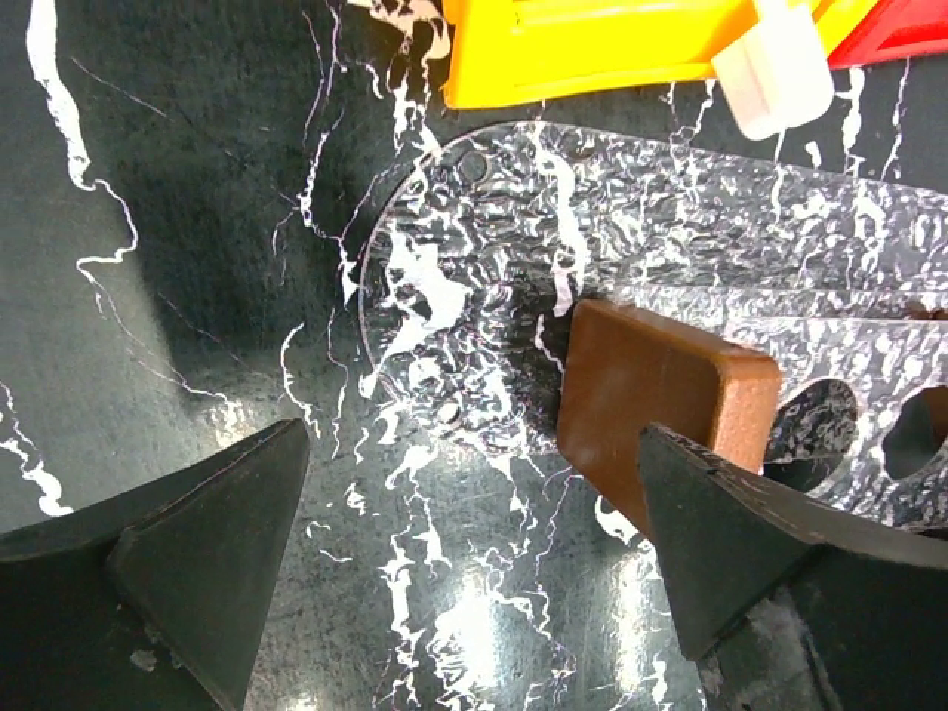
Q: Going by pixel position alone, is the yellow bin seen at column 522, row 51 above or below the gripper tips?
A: Above.
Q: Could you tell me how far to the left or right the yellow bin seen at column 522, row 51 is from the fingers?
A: Right: 1.2 centimeters.
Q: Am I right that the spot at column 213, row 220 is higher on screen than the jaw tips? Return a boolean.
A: True.
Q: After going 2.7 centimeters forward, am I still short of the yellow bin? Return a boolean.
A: True
